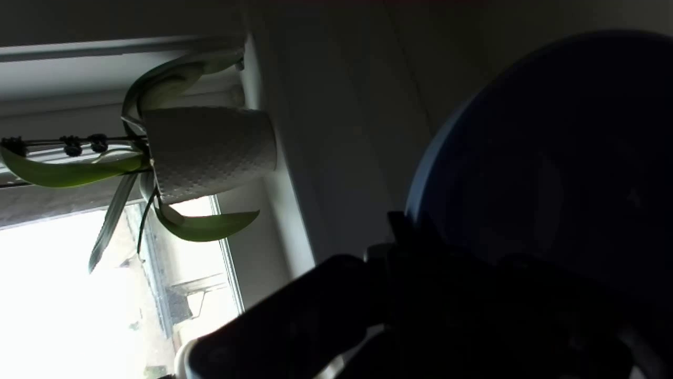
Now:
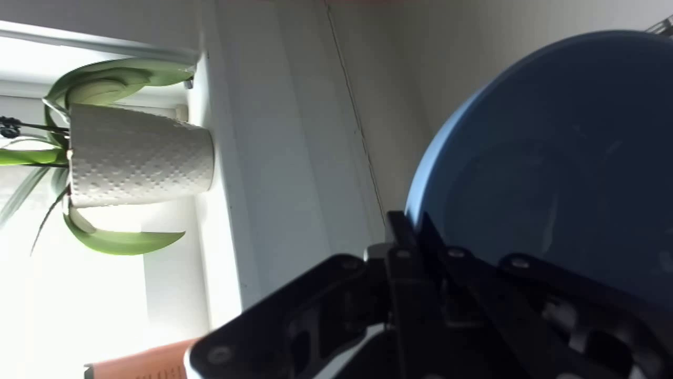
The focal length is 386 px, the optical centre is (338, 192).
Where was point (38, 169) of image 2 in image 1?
[128, 176]
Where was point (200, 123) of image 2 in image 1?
[256, 105]
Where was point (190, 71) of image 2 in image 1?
[239, 53]
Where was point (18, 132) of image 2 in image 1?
[106, 146]
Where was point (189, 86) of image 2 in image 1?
[241, 67]
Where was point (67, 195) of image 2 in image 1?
[156, 196]
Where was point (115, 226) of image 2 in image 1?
[199, 211]
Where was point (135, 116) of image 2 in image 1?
[199, 113]
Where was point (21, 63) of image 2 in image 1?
[93, 76]
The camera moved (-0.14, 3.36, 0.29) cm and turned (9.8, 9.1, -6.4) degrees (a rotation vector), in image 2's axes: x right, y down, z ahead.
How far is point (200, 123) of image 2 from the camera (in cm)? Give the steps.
In image 1: (256, 105)
Lens distortion: small
Without the rotation = (256, 105) rotated by (-9.8, -9.1, 6.4) degrees = (199, 158)
Shift in y = 158 - 123 = 35 px
Pixels from centre = 158 - 192 = -34 px
Depth = (focal length × move down - pixels from centre × move ahead) / shift = (386 × 3.36 - (-34) × 0.29) / 35 = (1296.96 - (-9.86)) / 35 = 1306.82 / 35 = 37.3 cm
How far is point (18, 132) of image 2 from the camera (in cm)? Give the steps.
In image 1: (106, 146)
Lens distortion: small
Without the rotation = (106, 146) rotated by (-9.8, -9.1, 6.4) degrees = (20, 179)
Shift in y = 179 - 132 = 47 px
Pixels from centre = 179 - 192 = -13 px
Depth = (focal length × move down - pixels from centre × move ahead) / shift = (386 × 3.36 - (-13) × 0.29) / 47 = (1296.96 - (-3.77)) / 47 = 1300.73 / 47 = 27.7 cm
